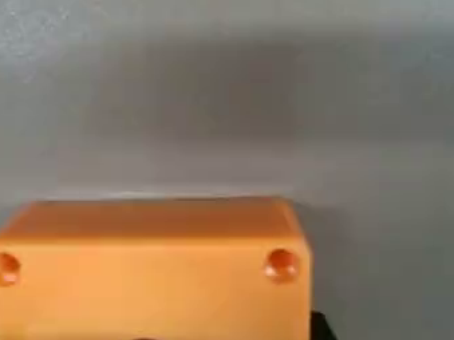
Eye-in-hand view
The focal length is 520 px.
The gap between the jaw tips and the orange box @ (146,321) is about 40 millimetres.
